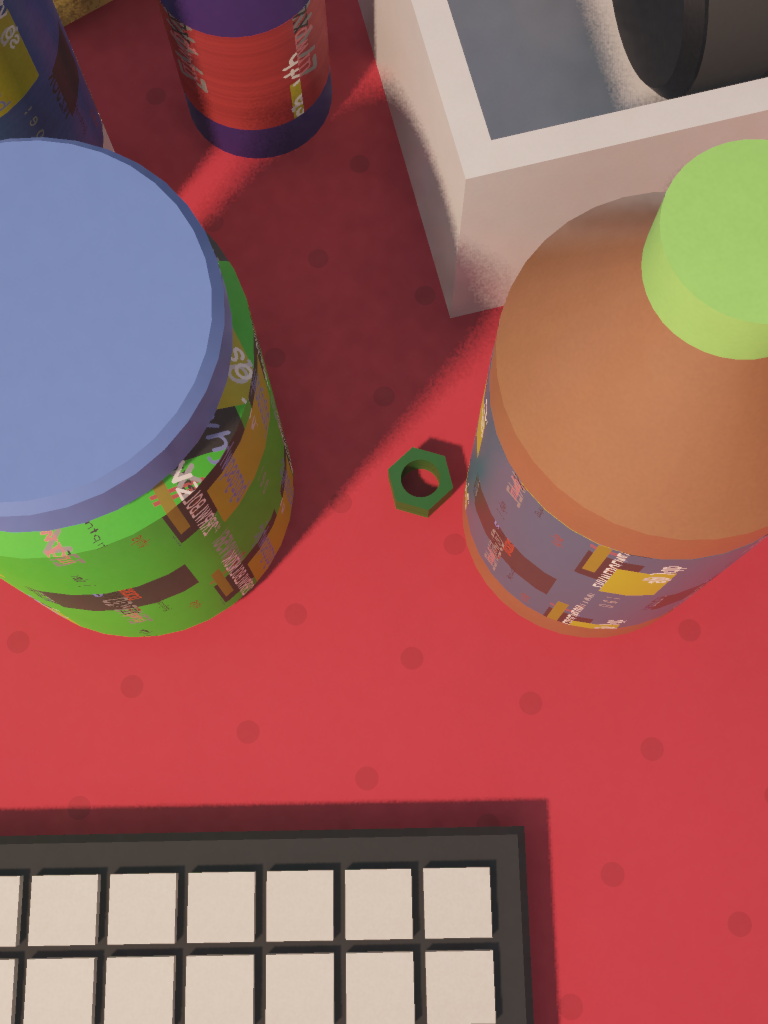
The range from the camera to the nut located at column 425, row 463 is 320 millimeters.
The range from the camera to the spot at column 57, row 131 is 277 millimeters.
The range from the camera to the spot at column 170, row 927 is 278 millimeters.
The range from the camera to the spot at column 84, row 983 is 275 millimeters.
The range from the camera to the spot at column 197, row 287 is 210 millimeters.
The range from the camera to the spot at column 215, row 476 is 227 millimeters.
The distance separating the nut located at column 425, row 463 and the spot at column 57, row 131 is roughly 126 millimeters.
